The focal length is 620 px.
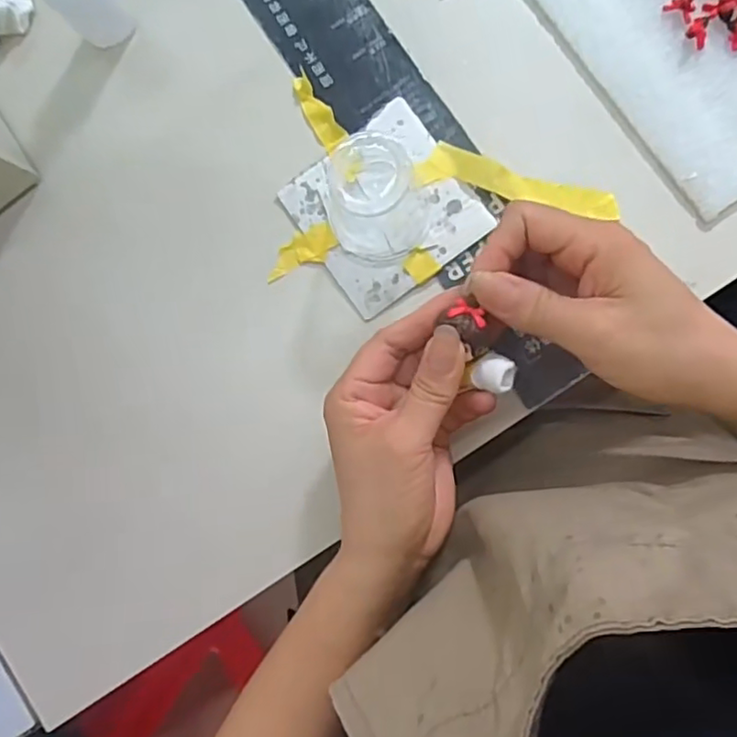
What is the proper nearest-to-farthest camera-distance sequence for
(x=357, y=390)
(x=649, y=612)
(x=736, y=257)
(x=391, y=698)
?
(x=649, y=612) → (x=391, y=698) → (x=357, y=390) → (x=736, y=257)

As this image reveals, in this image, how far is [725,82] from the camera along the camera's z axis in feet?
1.051

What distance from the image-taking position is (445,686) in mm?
239

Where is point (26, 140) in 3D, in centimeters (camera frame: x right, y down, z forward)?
(-21.3, -14.2, 37.3)

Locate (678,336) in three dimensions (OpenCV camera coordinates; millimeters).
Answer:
(125, -13, 251)

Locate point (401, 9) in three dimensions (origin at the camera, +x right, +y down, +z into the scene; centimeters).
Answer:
(1.9, -20.5, 34.6)

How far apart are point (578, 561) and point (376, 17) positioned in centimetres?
30.6

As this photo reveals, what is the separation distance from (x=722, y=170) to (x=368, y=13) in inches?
8.32

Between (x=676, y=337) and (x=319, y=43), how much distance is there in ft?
0.834

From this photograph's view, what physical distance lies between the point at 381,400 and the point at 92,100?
0.270m

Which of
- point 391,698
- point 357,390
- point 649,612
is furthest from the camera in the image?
point 357,390

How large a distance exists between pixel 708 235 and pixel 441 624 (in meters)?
0.241

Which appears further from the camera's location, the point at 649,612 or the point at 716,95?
the point at 716,95

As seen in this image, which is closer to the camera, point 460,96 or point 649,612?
point 649,612

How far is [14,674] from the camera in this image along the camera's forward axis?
36.9 centimetres

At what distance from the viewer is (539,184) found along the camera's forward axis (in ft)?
1.105

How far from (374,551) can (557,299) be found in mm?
136

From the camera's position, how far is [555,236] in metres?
0.263

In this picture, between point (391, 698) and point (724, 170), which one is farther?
point (724, 170)

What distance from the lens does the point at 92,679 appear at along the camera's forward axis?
0.385 metres

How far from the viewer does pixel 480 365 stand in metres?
0.285

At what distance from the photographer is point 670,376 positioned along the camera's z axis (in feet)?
0.819

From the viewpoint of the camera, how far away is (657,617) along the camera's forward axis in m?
0.176
